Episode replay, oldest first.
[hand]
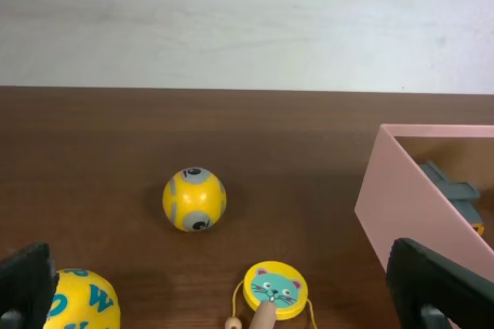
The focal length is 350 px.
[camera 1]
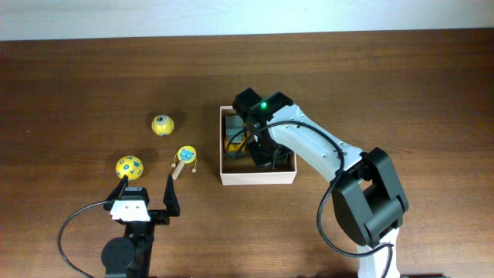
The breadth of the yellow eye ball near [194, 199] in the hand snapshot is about 0.058m.
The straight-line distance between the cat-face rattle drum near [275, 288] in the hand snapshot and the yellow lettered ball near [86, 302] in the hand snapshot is 0.138m.
